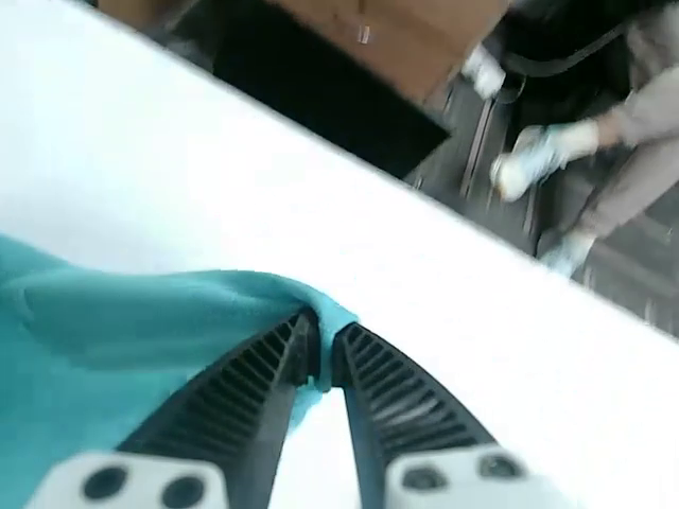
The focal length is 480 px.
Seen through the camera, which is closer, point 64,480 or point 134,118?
point 64,480

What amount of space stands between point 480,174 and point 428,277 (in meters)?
1.177

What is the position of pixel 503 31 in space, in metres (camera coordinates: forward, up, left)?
(1.887, 0.879, -0.604)

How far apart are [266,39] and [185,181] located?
76.5cm

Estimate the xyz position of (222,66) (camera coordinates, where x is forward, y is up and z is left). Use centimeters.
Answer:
(108.9, 42.8, 28.9)

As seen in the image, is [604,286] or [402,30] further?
[604,286]

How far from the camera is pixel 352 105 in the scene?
1.021 meters

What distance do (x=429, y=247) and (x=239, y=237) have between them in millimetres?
155

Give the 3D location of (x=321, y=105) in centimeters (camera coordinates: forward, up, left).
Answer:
(105.2, 32.9, 6.1)

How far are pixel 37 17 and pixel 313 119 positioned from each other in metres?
0.763

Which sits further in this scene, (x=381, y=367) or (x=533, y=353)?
(x=533, y=353)

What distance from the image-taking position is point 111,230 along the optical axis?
0.306 metres

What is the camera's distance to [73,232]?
294 millimetres

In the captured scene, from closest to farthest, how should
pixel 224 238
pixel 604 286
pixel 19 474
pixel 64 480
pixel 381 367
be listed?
pixel 64 480
pixel 381 367
pixel 19 474
pixel 224 238
pixel 604 286

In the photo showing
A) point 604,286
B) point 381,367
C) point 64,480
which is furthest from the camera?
point 604,286

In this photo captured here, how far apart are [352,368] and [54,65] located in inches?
13.74

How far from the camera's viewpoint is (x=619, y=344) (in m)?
0.425

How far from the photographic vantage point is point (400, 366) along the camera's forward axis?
0.362 feet

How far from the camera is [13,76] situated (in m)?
0.321

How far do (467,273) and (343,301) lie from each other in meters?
0.117

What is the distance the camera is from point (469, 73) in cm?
170.6

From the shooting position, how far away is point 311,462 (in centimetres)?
29.2

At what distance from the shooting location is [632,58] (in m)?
1.353
